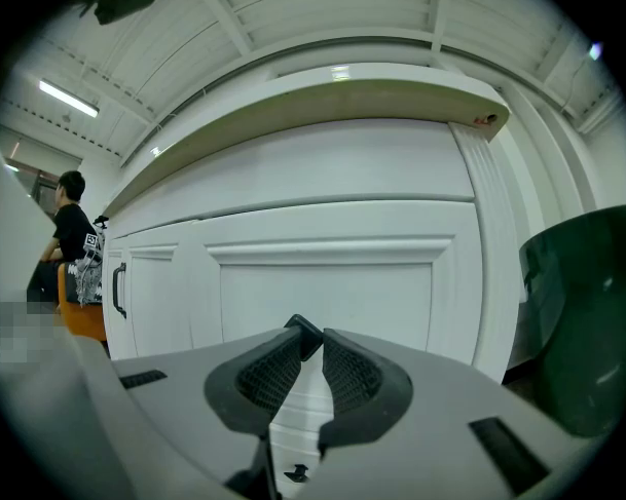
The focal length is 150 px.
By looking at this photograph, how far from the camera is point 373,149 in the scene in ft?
0.393

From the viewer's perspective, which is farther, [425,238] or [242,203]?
[242,203]

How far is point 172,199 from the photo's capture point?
0.180 metres

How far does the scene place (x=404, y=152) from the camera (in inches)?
4.45

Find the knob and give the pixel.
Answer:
(298,474)

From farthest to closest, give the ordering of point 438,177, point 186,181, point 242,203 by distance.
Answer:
point 186,181, point 242,203, point 438,177

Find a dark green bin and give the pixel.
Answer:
(588, 316)

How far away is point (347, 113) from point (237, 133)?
0.402 feet

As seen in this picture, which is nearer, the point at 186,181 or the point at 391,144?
the point at 391,144

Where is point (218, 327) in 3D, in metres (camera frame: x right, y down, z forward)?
(-0.107, 0.087, 0.149)

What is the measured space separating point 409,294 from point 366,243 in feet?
0.178

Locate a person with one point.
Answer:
(69,229)

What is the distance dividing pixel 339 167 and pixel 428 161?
0.262ft

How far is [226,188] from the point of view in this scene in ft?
0.503

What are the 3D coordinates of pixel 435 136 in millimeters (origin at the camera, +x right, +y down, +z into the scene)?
(116, -109, 106)

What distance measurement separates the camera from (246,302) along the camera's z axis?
0.142 meters

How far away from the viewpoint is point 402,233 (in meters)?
0.110

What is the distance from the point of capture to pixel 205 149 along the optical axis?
159 mm

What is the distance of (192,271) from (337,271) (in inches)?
6.53

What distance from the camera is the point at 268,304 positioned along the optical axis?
13.7cm
